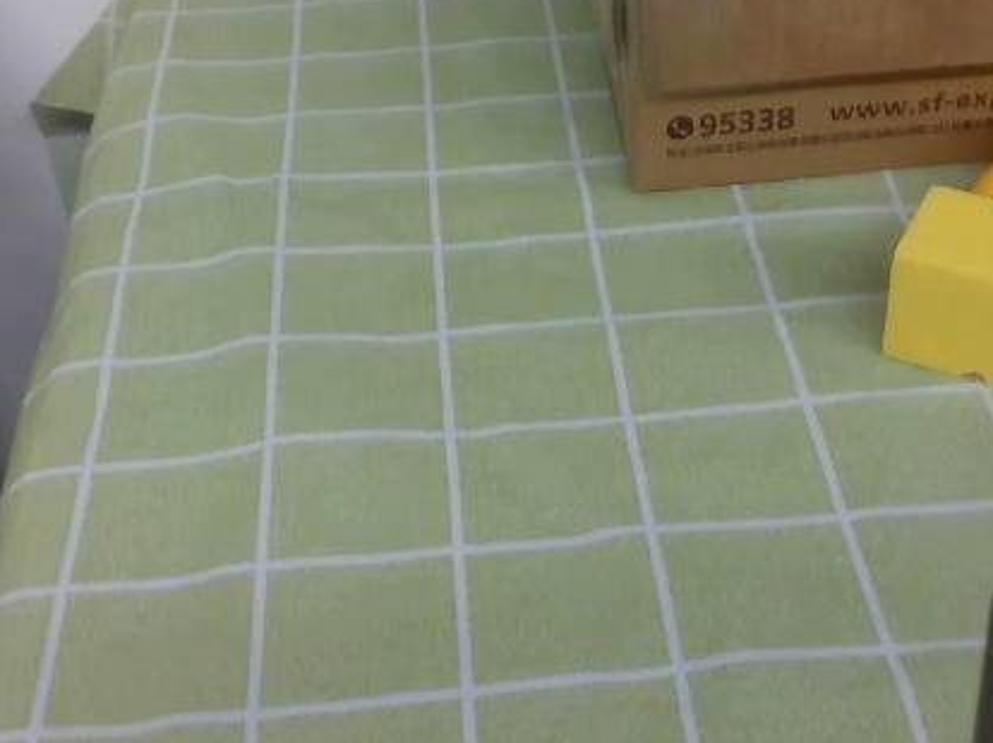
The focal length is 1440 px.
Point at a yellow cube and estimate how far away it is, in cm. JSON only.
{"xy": [975, 255], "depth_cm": 37.4}
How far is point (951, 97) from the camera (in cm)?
44.1
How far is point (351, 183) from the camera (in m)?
0.468
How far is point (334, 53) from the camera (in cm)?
52.8
